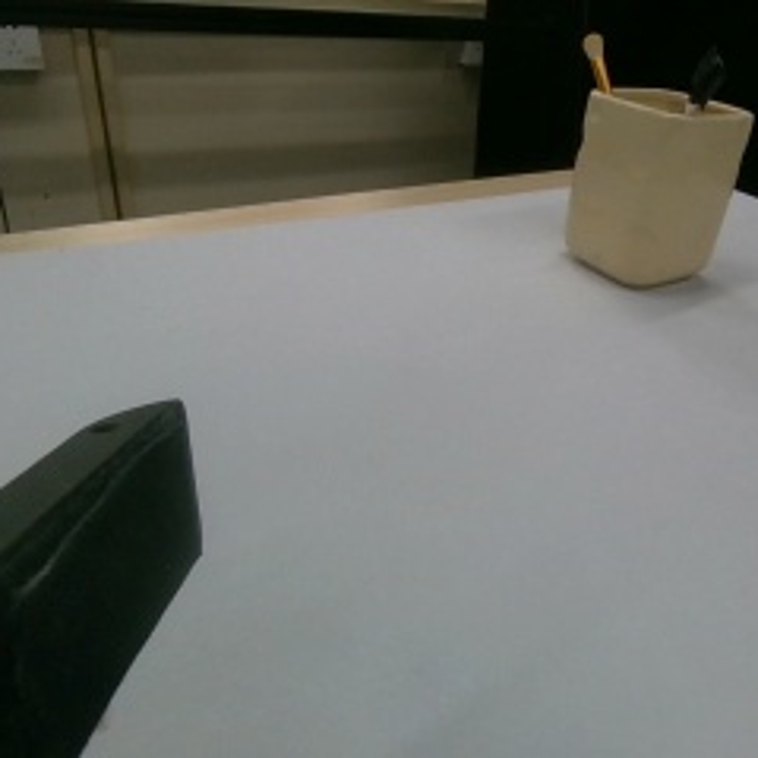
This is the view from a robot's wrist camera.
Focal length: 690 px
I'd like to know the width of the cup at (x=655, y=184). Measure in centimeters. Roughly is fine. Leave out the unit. 10
